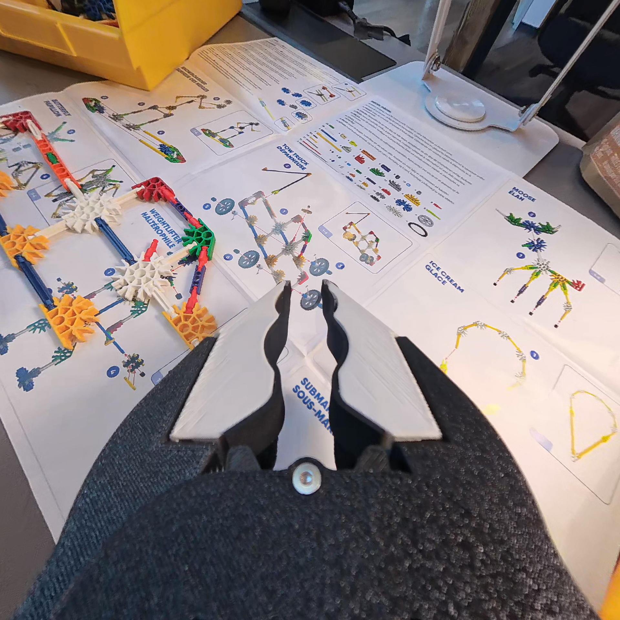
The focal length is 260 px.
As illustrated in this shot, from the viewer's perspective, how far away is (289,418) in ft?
0.51

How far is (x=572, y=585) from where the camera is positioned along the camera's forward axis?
42 millimetres

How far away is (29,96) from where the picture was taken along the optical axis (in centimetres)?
25.8

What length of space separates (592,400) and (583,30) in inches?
80.01

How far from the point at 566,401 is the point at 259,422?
0.21m

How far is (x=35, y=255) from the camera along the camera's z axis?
0.597 ft

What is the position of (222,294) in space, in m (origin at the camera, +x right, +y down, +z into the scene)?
(-0.062, -0.011, 0.187)

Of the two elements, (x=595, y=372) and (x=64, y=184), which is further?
(x=64, y=184)

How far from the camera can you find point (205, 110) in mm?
277

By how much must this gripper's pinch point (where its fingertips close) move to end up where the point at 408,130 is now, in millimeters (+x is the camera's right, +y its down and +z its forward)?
(111, -188, 141)

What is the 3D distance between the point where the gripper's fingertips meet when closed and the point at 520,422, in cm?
15.7

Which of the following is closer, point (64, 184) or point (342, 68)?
point (64, 184)

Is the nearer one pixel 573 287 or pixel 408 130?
pixel 573 287

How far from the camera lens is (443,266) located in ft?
0.71

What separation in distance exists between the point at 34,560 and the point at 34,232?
197 mm

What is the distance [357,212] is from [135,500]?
0.769ft

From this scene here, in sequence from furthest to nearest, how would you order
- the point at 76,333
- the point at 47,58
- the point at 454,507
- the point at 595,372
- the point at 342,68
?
1. the point at 342,68
2. the point at 47,58
3. the point at 595,372
4. the point at 76,333
5. the point at 454,507

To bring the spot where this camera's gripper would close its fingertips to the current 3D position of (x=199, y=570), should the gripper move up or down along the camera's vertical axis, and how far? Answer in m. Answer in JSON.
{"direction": "down", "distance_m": 0.055}

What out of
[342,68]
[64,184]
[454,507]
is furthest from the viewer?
[342,68]

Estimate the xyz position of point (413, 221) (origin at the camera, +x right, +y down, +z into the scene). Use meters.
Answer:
(0.094, -0.081, 0.236)

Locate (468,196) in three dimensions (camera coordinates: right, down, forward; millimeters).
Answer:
(156, -112, 256)

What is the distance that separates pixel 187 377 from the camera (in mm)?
78

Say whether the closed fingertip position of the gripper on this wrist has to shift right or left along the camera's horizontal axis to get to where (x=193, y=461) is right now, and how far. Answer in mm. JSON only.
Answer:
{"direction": "left", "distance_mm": 26}

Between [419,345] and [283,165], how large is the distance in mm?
206

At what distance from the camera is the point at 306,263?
206 mm

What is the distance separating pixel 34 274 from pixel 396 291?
9.91 inches

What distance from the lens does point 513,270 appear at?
221 millimetres
